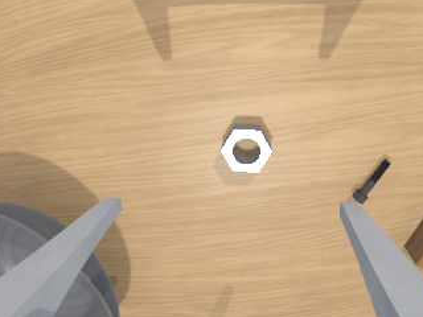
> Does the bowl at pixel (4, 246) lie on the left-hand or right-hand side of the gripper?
Left
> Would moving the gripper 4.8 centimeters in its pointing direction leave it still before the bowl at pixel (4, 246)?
Yes
